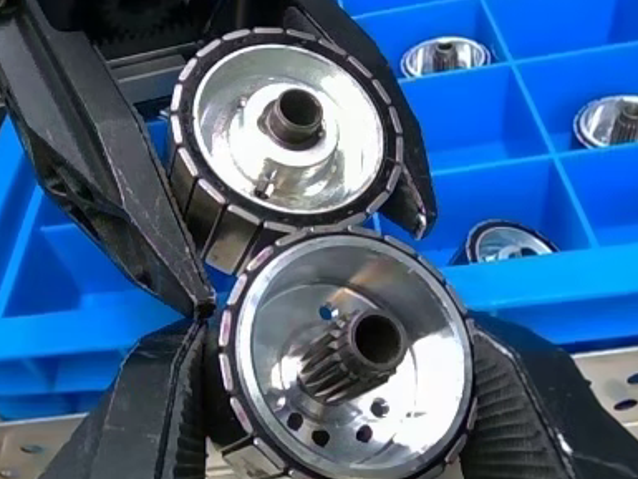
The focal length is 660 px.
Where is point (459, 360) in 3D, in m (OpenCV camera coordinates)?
(0.018, 0.015, 0.084)

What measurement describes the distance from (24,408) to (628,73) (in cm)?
23.1

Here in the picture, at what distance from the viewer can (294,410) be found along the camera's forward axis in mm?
79

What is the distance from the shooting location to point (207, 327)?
92 mm

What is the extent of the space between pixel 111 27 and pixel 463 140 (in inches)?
6.23

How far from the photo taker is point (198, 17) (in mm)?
147

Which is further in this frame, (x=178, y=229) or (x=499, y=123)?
(x=499, y=123)

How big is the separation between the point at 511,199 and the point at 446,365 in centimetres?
14.0

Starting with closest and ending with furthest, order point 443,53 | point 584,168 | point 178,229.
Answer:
1. point 178,229
2. point 584,168
3. point 443,53

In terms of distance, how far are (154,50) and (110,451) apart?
0.104 metres

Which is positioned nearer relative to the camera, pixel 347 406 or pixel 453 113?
pixel 347 406

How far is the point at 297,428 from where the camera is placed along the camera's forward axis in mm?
79

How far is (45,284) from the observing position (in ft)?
0.688

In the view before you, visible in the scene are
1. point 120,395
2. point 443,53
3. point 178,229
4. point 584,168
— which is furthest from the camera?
point 443,53

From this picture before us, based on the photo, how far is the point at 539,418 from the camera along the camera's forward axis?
0.234 ft

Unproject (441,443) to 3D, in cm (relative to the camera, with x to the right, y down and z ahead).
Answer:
(1.5, 2.5, 7.9)

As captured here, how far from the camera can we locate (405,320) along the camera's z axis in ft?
0.294

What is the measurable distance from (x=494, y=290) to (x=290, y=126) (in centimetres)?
7.8

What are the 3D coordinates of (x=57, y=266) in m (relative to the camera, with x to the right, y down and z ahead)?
(-0.091, 0.009, 0.219)

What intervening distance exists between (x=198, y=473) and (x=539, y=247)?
14.4 cm

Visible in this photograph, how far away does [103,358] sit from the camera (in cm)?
15.7

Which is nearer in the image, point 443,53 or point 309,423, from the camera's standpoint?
point 309,423

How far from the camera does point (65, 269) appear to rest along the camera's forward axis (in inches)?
8.76
